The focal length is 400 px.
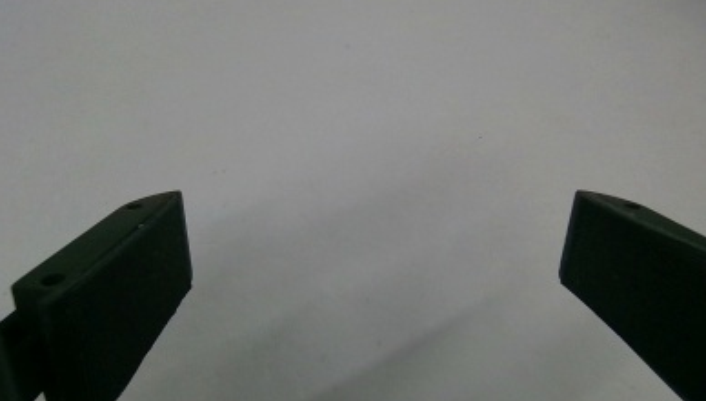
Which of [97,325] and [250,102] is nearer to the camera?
[97,325]

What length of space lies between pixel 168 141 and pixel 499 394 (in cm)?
14.7

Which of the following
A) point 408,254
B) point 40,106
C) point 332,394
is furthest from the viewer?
point 40,106

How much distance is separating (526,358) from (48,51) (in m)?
0.231

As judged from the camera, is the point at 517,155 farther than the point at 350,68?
No

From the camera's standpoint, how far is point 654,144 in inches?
6.86

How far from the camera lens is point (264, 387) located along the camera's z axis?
11.2 centimetres

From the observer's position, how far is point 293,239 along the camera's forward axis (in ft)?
0.450

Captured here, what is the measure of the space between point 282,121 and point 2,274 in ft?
0.354

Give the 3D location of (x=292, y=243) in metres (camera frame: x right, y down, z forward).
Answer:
(-0.021, 0.015, 0.136)

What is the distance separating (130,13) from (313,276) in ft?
0.546

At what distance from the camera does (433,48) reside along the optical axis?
0.648 ft

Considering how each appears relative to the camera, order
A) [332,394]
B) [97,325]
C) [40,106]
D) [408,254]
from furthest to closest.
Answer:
[40,106]
[408,254]
[332,394]
[97,325]

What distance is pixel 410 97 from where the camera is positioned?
0.178 meters

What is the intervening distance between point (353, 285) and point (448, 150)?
70mm

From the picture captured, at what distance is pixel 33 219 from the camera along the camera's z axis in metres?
0.134

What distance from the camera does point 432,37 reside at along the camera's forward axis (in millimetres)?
202

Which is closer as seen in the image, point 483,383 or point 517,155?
point 483,383

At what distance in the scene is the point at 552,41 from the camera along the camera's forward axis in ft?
0.683

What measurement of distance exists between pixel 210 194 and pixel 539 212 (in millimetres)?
124

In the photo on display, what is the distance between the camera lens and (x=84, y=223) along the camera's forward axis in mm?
135

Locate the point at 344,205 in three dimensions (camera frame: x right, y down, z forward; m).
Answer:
(-0.003, 0.002, 0.146)

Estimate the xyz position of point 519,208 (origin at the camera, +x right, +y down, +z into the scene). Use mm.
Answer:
(63, 3, 151)
